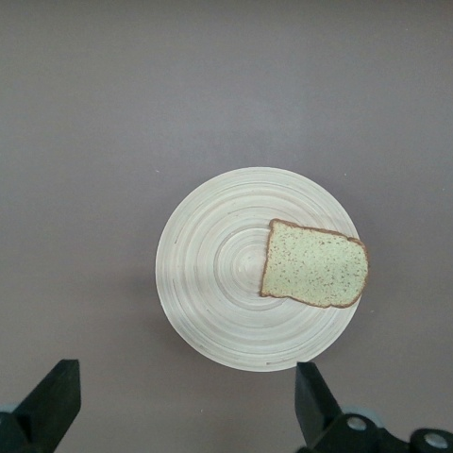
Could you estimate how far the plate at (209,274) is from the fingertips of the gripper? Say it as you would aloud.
thirty-nine centimetres
